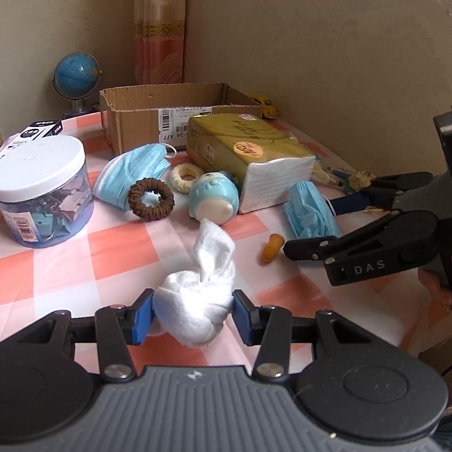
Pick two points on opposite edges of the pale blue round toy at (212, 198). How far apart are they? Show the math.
Actual span ≈ 4.4 cm
Endpoints: (188, 198), (238, 198)
Span in pixels = 238 - 188 = 50 px
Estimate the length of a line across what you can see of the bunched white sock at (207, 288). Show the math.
Actual span ≈ 3.6 cm
Endpoints: (172, 273), (232, 299)
Span in pixels = √((232 - 172)² + (299 - 273)²) = 65 px
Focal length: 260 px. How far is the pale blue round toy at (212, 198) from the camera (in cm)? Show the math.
Distance = focal length · actual span / span in pixels = 260 · 4.4 / 50 = 22.9 cm
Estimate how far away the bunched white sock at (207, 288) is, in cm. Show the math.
Distance = focal length · actual span / span in pixels = 260 · 3.6 / 65 = 14.4 cm
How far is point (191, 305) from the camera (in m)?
0.12
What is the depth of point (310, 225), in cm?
21.5
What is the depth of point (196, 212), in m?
0.23
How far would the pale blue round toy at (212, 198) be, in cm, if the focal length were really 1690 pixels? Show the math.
Distance = focal length · actual span / span in pixels = 1690 · 4.4 / 50 = 148.7 cm
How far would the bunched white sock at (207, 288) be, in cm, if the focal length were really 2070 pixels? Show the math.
Distance = focal length · actual span / span in pixels = 2070 · 3.6 / 65 = 114.6 cm
